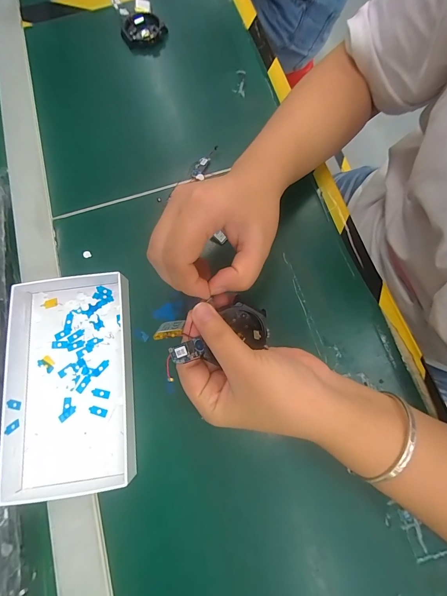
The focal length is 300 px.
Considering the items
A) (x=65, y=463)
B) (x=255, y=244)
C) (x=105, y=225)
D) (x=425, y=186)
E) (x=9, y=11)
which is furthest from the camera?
(x=9, y=11)

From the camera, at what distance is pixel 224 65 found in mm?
436

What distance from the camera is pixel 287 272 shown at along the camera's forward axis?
11.84 inches

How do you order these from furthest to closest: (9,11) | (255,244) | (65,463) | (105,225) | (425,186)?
(9,11), (105,225), (65,463), (425,186), (255,244)

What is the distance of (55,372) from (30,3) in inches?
19.34

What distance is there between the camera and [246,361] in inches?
7.63

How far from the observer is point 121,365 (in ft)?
0.936

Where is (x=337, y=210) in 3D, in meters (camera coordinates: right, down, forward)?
(0.119, -0.091, 0.306)

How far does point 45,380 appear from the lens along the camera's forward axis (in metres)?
0.282

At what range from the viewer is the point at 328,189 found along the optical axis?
1.024ft

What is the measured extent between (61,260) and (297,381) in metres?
0.261

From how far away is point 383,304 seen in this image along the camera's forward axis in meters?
0.287

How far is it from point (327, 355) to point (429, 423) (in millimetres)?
88

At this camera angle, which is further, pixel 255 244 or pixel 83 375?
pixel 83 375

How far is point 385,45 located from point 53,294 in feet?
1.225

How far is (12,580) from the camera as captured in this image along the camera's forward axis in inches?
9.87

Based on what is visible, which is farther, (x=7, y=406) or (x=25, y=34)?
(x=25, y=34)

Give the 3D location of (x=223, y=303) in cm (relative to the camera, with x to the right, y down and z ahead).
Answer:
(0.0, 0.4, 22.3)

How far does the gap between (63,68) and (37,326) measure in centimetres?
35.3

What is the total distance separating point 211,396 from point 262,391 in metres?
0.040

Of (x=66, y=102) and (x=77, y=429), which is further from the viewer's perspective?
(x=66, y=102)

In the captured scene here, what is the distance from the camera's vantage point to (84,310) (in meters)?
0.295

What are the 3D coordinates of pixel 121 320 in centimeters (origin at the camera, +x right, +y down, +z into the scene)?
(-9.7, 2.0, 29.1)
